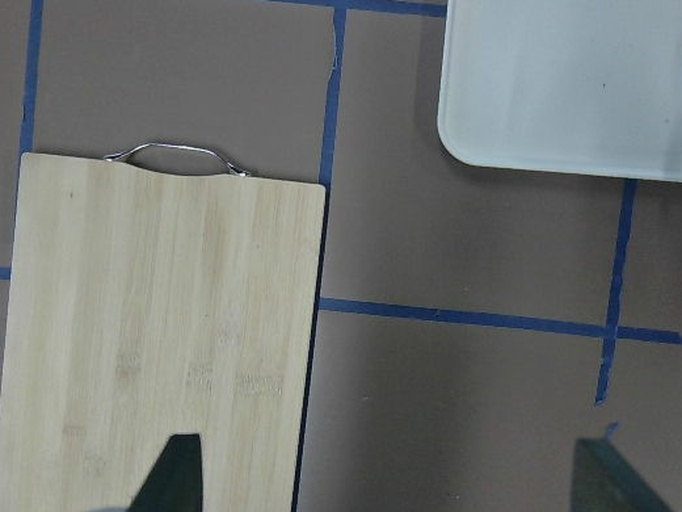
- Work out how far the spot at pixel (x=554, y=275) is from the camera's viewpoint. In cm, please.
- 48.5 centimeters.
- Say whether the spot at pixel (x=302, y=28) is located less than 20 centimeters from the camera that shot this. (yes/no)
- No.
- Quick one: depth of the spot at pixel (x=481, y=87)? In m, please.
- 0.475 meters.
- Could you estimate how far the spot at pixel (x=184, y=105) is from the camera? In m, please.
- 0.478 meters.
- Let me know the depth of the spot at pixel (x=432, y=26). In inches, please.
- 18.7 inches.
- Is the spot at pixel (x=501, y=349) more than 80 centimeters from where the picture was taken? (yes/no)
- No.
